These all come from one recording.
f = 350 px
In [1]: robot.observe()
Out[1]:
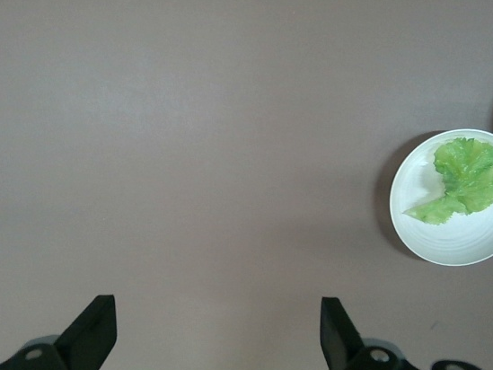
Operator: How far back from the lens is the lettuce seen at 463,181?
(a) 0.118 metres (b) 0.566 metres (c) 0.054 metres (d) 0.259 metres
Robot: (b) 0.566 metres
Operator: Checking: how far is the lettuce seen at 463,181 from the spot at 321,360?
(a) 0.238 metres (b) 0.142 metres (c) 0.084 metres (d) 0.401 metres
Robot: (d) 0.401 metres
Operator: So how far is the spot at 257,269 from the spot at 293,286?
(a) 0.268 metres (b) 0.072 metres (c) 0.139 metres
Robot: (b) 0.072 metres
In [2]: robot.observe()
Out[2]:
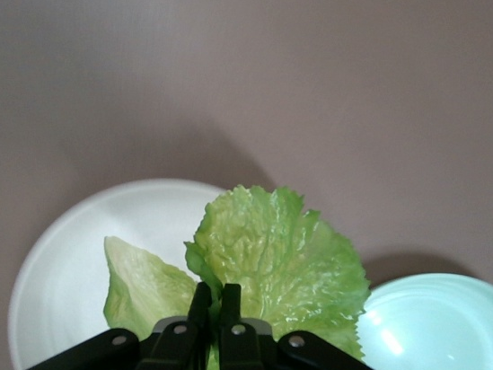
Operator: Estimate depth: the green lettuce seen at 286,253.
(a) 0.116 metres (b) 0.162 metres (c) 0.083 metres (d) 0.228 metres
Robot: (b) 0.162 metres
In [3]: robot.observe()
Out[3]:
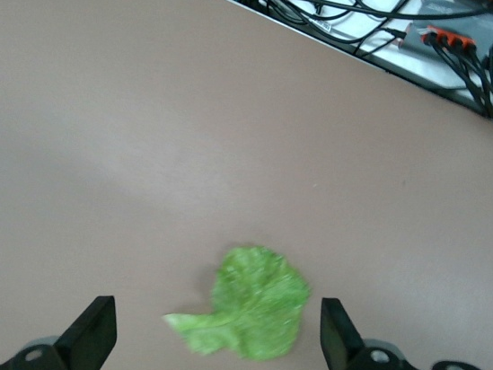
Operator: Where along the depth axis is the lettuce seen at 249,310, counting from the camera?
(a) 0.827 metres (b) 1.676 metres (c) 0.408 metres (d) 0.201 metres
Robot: (c) 0.408 metres
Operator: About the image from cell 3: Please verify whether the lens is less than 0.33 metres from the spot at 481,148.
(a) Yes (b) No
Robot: (b) No
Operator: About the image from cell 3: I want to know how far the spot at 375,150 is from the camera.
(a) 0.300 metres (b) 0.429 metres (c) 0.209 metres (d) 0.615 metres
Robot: (b) 0.429 metres
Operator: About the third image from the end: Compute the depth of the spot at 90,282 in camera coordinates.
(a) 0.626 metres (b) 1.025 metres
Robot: (a) 0.626 metres
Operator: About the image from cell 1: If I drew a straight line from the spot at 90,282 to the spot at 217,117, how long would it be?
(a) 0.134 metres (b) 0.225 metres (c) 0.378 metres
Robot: (c) 0.378 metres
